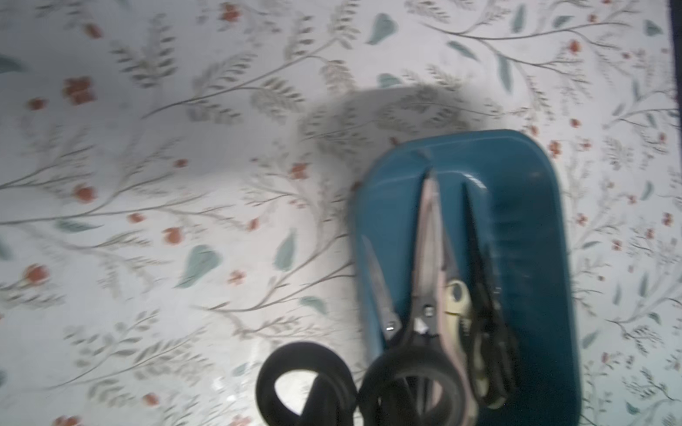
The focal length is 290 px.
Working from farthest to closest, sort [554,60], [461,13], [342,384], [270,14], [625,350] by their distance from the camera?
1. [625,350]
2. [554,60]
3. [461,13]
4. [270,14]
5. [342,384]

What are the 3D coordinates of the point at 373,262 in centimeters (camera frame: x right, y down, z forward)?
(2.7, 3.8, 23.4)

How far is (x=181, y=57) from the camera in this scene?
0.21 m

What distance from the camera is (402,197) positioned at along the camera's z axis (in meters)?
0.24

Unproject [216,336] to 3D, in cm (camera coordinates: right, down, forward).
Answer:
(-8.9, 8.3, 21.1)

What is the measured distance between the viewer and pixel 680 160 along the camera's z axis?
1.122ft

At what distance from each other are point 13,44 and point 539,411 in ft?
1.44

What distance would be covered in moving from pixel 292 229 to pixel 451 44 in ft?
0.68

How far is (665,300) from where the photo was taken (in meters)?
0.33

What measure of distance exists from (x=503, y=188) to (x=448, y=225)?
54 millimetres

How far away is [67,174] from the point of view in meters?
0.19

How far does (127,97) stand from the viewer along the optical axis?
20.0cm

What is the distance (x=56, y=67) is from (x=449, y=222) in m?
0.29

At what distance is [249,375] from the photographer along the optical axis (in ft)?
0.71

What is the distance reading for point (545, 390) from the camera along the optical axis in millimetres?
233

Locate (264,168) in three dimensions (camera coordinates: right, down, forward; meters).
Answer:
(-0.056, -0.030, 0.220)

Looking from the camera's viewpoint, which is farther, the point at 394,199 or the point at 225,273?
the point at 394,199

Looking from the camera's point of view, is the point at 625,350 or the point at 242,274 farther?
the point at 625,350

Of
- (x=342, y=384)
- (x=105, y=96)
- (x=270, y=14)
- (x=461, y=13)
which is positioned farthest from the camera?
(x=461, y=13)

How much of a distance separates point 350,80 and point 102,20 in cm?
16.5

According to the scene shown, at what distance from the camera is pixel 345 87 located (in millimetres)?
237

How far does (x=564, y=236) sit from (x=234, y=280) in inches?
9.63

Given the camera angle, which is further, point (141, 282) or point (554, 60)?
point (554, 60)
